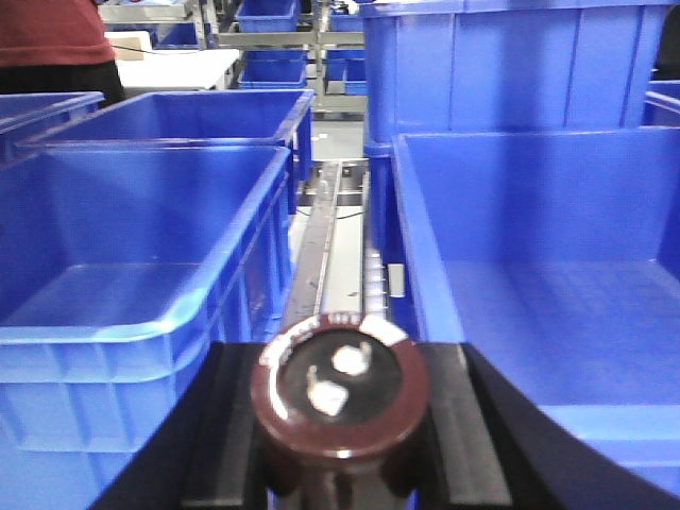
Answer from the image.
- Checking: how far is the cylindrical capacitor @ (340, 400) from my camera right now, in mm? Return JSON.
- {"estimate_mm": 87}
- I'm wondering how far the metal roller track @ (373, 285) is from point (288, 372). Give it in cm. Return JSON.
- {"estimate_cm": 58.2}
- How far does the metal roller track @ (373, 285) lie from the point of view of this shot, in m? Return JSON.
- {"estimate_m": 0.669}
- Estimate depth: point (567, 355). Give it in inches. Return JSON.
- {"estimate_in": 19.9}
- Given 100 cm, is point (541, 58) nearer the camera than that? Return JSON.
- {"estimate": true}
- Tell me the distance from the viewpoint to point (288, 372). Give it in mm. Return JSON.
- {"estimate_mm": 91}
